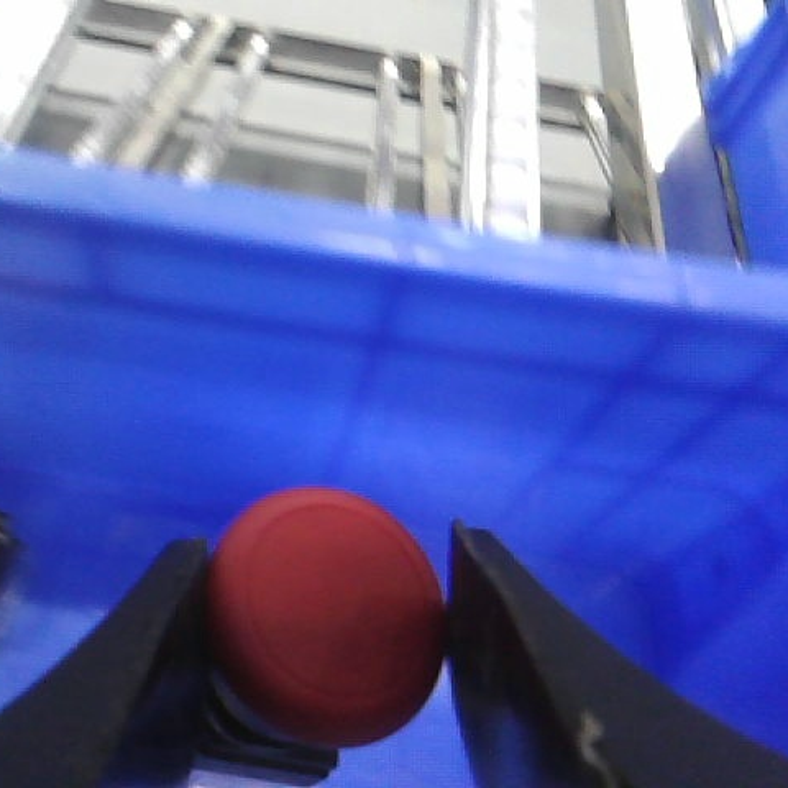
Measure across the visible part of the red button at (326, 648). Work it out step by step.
Physical size: about 3.7 cm
Opposite edges: (326, 490), (326, 744)
Size in pixels = 744 - 490 = 254 px
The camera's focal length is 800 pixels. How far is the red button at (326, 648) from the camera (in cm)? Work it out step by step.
Distance from the camera = focal length * physical size / size in pixels = 800 * 3.7 / 254 = 11.7 cm
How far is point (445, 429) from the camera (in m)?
0.223
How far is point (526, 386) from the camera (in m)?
0.202
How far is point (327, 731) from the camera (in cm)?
10.9
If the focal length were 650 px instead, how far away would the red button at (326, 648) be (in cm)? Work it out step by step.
Distance from the camera = focal length * physical size / size in pixels = 650 * 3.7 / 254 = 9.5 cm
